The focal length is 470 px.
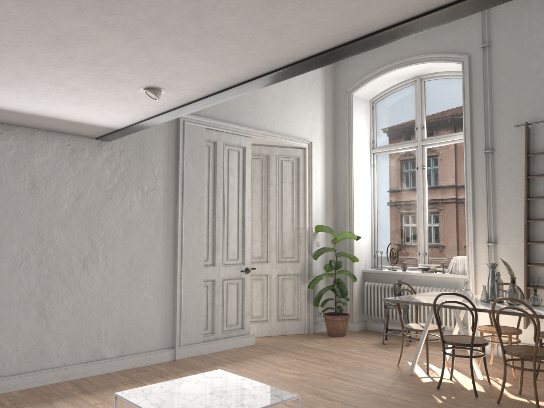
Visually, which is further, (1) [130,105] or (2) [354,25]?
(1) [130,105]

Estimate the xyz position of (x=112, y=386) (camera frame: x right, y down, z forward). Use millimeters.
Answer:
(-1515, 1694, 4472)

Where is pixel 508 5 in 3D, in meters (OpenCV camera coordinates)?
(2.93, -2.51, 5.85)

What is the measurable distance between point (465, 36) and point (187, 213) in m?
4.31

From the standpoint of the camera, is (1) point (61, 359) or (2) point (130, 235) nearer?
(1) point (61, 359)

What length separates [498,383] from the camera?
4.60 m

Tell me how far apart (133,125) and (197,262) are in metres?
2.05

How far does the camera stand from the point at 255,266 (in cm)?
686

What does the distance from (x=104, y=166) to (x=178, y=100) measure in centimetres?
180

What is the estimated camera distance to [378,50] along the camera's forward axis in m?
7.22

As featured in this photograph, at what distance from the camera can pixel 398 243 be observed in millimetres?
7380

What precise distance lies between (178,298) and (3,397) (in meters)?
1.99

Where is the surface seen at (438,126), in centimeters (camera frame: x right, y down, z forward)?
(247, -121, 699)

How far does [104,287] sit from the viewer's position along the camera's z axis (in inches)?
196

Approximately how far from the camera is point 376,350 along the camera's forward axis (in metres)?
6.00

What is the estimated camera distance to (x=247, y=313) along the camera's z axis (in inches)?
249

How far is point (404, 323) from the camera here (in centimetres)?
697

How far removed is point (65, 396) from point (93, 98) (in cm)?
262

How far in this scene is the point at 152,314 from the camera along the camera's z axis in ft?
17.5

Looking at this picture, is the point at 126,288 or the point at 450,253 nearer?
the point at 126,288

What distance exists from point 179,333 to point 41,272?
1750 mm

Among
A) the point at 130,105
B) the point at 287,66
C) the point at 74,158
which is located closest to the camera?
the point at 287,66

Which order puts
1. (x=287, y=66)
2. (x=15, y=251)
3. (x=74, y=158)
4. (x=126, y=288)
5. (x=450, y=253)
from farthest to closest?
(x=450, y=253) → (x=126, y=288) → (x=74, y=158) → (x=15, y=251) → (x=287, y=66)
